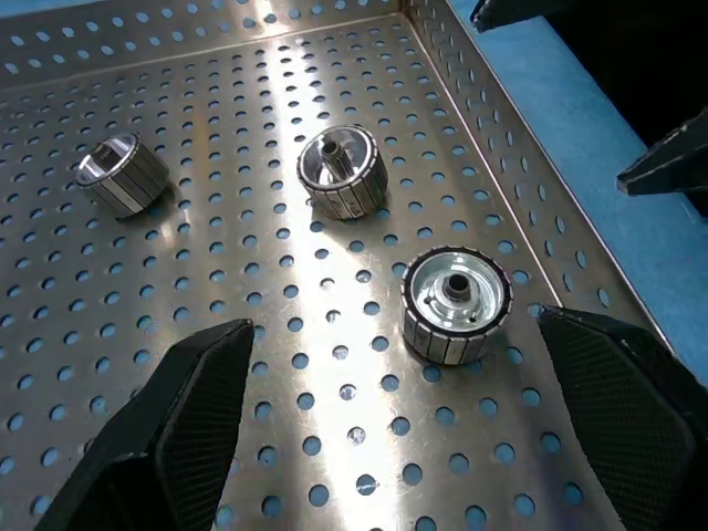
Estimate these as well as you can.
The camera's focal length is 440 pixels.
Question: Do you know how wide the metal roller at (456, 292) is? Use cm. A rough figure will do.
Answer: 3 cm

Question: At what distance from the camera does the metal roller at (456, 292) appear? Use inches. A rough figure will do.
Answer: Somewhere near 6 in.

